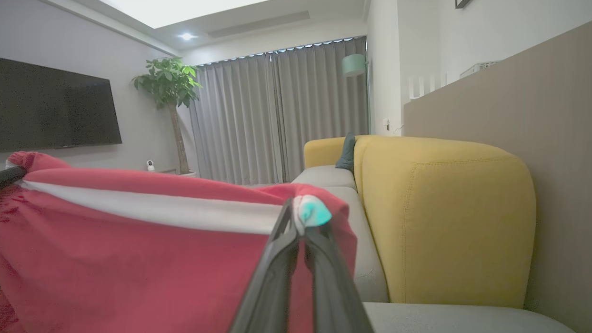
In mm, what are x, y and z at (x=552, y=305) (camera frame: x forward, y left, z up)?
(446, -557, -298)

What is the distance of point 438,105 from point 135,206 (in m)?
1.247

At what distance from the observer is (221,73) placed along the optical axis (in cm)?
398.3

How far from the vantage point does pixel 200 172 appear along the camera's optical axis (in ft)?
13.780

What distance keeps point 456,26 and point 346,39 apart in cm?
239.7

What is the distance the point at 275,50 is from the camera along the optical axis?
375.0 cm

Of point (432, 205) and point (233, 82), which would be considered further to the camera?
point (233, 82)

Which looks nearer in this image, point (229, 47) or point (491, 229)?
point (491, 229)

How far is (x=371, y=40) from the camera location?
3.053 m

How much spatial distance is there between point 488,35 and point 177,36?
3.827 m

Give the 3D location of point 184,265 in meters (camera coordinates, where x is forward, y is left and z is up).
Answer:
(0.149, 0.073, -0.064)

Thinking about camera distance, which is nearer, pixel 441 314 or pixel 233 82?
pixel 441 314

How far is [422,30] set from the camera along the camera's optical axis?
64.91 inches

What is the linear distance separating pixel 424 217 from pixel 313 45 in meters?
3.699

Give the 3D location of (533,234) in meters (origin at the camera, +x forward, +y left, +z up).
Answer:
(0.480, -0.524, -0.149)

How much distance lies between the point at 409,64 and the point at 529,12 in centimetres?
86.7

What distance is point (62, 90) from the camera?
2165 mm

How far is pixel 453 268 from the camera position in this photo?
51.4cm

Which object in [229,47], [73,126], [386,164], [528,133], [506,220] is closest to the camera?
[506,220]

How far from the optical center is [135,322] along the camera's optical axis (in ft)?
0.496

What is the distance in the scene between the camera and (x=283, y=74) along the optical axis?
12.496 feet

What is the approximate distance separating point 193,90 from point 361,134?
255.3 centimetres

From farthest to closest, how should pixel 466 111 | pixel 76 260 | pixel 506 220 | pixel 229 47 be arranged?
pixel 229 47
pixel 466 111
pixel 506 220
pixel 76 260
